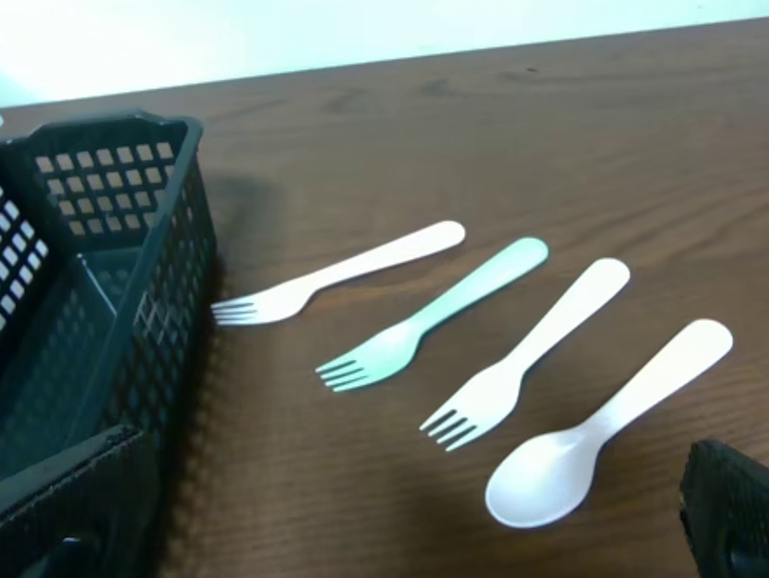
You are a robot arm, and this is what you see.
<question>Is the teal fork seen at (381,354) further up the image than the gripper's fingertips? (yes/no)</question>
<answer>Yes</answer>
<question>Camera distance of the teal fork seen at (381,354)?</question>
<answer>Roughly 11.6 in</answer>
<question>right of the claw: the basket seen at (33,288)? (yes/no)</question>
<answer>No</answer>
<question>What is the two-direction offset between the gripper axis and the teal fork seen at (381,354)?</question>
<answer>0.7 in left, 3.6 in down</answer>
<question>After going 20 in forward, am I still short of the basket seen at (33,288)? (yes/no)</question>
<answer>No</answer>
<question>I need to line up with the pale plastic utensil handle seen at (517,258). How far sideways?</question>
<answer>2.4 in right</answer>
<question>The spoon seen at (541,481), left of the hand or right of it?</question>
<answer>Right</answer>
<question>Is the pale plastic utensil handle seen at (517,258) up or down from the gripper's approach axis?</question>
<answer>Down</answer>
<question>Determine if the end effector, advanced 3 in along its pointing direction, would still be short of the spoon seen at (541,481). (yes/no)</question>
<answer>Yes</answer>
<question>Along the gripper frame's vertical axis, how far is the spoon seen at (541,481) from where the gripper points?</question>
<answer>4.2 in down</answer>
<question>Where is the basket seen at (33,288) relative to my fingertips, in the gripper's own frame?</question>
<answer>9.0 in left, 3.0 in down, 8.9 in forward</answer>
